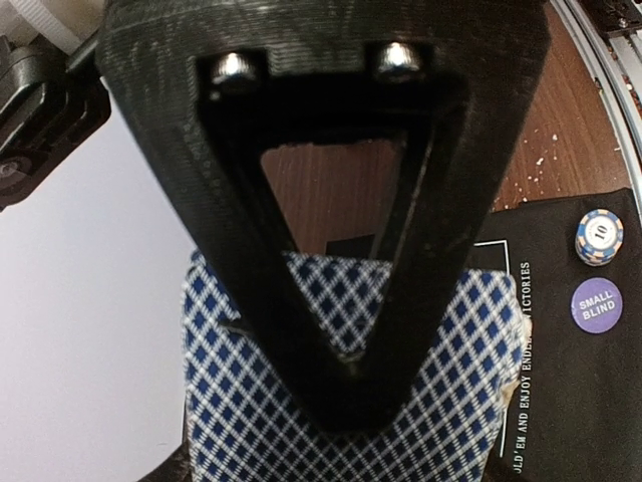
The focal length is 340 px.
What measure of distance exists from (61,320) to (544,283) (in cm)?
67.9

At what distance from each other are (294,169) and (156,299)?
1.174ft

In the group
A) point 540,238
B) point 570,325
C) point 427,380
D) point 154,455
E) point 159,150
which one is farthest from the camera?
point 154,455

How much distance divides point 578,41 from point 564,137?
0.151m

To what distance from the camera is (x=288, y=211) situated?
52.6 cm

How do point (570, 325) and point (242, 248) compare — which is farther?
point (570, 325)

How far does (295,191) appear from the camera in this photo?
0.530 m

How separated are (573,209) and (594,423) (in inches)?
7.43

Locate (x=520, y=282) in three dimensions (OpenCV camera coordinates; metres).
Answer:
(0.172, 0.029, 0.273)

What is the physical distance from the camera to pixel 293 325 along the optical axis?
0.053m

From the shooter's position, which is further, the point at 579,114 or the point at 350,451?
the point at 579,114

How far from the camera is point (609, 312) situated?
0.690 ft

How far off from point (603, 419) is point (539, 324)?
0.103 metres

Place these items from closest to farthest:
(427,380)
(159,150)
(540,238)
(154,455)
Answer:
(159,150), (427,380), (540,238), (154,455)

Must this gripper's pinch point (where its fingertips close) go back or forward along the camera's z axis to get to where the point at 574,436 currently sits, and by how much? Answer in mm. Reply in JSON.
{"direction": "forward", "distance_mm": 106}

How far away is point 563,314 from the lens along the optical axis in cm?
23.9

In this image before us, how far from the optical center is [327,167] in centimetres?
49.9

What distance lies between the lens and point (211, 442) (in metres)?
0.060

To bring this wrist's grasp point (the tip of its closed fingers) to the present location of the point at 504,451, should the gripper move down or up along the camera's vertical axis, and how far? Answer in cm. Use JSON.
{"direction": "down", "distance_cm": 12.3}

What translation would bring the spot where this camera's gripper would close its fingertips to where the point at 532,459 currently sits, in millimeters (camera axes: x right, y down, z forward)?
(171, 125, 121)

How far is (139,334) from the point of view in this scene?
0.547m

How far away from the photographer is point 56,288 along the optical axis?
44.2cm

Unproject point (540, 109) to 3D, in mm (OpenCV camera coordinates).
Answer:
(232, -156, 303)

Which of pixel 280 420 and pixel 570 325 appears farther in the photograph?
pixel 570 325

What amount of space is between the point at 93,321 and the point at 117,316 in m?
0.048

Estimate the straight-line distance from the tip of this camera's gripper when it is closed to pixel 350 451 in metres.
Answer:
0.034

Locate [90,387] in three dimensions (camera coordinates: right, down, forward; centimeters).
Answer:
(-42.3, 24.0, 45.8)
